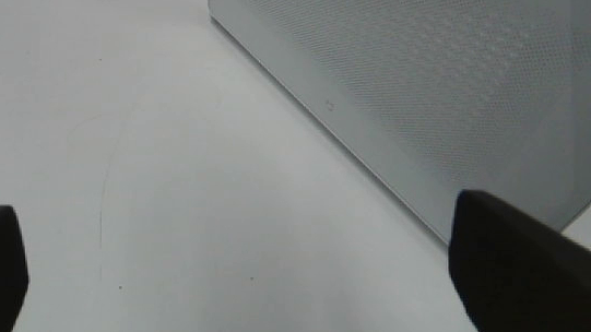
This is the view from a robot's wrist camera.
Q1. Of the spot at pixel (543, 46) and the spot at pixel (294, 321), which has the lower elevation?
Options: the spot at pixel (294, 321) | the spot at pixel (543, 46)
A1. the spot at pixel (294, 321)

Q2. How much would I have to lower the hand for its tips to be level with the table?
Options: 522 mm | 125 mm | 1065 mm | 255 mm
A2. 255 mm

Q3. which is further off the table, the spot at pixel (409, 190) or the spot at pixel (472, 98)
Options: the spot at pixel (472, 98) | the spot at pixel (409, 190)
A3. the spot at pixel (472, 98)

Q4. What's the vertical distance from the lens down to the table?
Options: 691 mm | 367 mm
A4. 367 mm

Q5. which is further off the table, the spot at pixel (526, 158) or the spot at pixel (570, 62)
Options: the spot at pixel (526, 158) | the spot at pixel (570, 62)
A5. the spot at pixel (570, 62)

